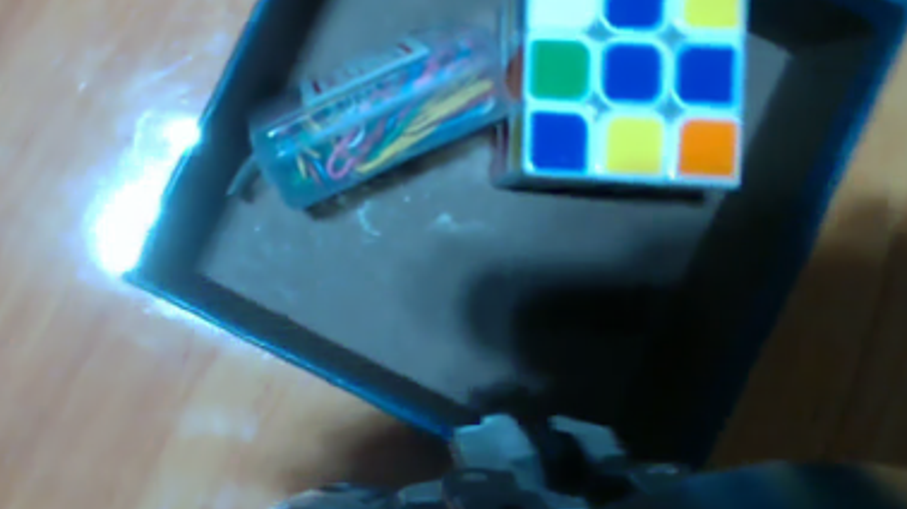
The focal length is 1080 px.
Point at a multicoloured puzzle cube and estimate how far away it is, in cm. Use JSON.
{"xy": [622, 32], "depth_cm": 27.7}
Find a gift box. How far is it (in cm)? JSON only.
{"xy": [473, 298], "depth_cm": 33.2}
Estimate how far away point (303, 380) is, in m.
0.333
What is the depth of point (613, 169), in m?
0.275
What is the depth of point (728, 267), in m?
0.301
